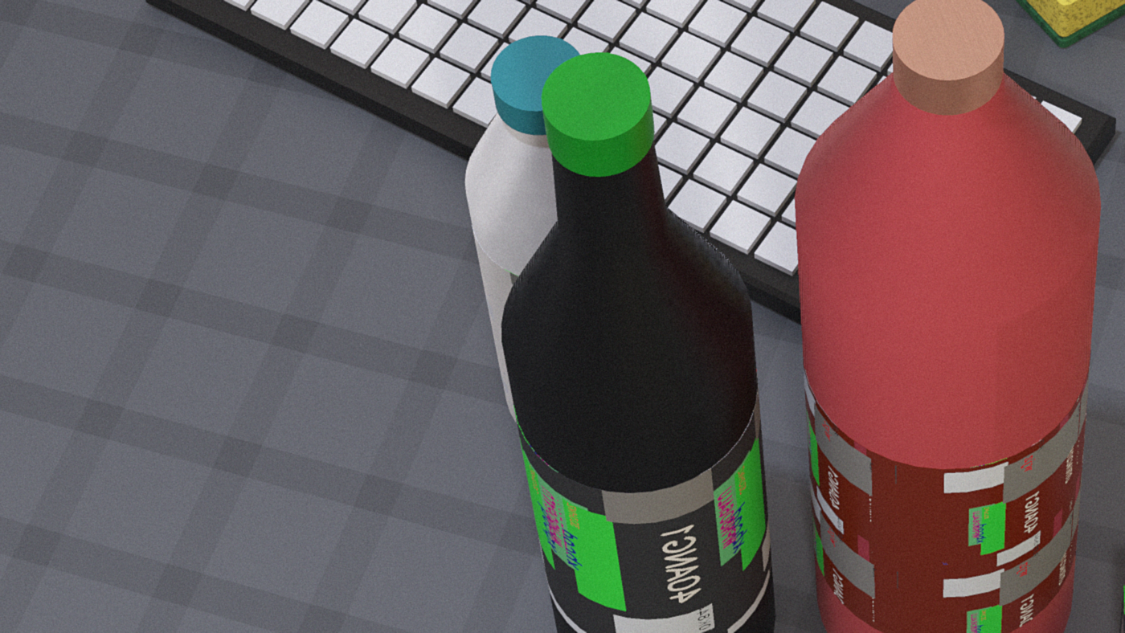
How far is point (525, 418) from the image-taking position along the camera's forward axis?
1.055m

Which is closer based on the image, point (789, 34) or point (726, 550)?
point (726, 550)

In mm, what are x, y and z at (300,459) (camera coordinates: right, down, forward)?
(-94, 51, 1249)

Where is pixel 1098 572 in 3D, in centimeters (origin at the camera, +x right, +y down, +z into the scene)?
(18.4, 8.8, 119.6)

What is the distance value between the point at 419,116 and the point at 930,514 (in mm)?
324

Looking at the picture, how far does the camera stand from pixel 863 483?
42.14 inches

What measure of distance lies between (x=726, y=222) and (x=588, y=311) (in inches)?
10.67

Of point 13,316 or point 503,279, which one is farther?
point 13,316

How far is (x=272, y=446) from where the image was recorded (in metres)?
1.253

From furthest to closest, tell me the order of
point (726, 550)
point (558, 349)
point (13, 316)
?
point (13, 316) > point (726, 550) > point (558, 349)

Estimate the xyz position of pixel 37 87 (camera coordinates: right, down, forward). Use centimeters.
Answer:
(-20.4, -8.9, 135.2)

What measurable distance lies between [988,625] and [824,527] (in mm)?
63

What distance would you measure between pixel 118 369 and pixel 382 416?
10.2 centimetres

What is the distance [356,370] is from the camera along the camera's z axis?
126.7cm

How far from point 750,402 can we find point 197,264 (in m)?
0.311

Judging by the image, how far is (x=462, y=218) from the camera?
130.0 centimetres

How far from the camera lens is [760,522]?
112.2 cm

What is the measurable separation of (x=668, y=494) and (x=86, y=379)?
30.2cm

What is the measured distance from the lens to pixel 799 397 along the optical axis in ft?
4.083

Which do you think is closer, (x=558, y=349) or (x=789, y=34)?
(x=558, y=349)

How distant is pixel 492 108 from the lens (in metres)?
1.305

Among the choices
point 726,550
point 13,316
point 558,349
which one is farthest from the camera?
point 13,316

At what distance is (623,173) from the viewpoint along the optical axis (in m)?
0.959
